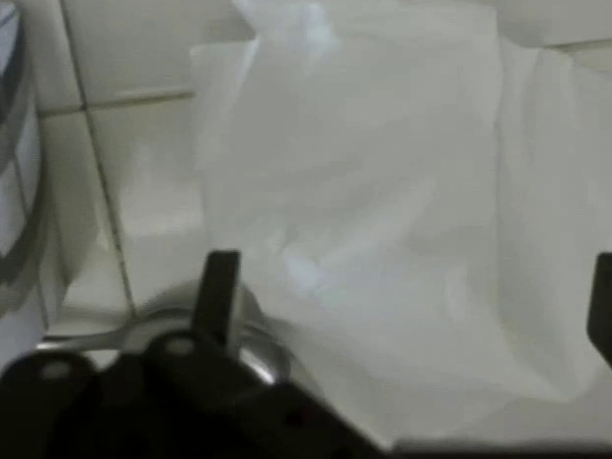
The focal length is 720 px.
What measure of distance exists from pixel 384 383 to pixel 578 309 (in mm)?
83

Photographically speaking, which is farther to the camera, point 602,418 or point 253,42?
point 602,418

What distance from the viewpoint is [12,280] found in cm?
21.9

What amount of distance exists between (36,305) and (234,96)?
9.6 centimetres

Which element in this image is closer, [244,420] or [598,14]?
[244,420]

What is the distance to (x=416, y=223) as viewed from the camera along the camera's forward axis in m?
0.265

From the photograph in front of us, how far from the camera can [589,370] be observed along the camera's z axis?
288 mm

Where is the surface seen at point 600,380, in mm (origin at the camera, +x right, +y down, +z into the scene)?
(117, 60, 293)

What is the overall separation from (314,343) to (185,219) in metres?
0.065

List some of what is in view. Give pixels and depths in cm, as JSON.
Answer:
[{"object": "crumpled white sheet", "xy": [381, 180], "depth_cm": 26.1}]

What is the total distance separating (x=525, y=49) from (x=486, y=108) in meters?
0.023

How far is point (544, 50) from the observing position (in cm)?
24.3

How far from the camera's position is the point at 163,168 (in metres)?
0.257

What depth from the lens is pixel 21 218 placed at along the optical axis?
0.226 m

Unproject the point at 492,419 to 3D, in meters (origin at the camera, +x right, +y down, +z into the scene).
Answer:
(0.075, 0.076, 0.298)

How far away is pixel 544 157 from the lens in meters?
0.260

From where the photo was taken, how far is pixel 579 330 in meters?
0.285

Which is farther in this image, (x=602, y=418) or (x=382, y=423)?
(x=602, y=418)
